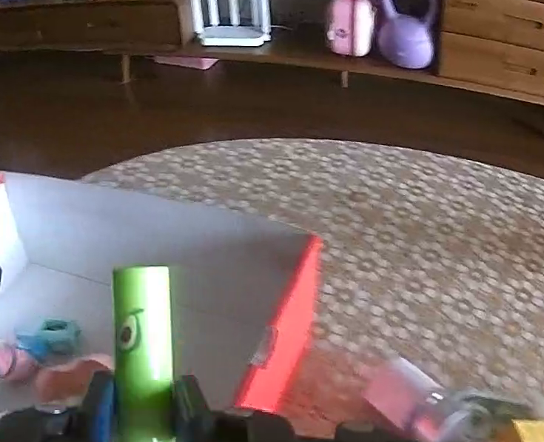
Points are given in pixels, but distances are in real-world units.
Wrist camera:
<question>need distance point column 419, row 309 to point column 209, row 10
No need to be exact.</question>
<answer>1.6 meters</answer>
<question>Estimate depth: point column 419, row 309. No need to be exact.</question>
<answer>0.5 meters</answer>
<question>Camera-to-point column 404, row 434 range? No need to be exact.</question>
<answer>0.3 meters</answer>
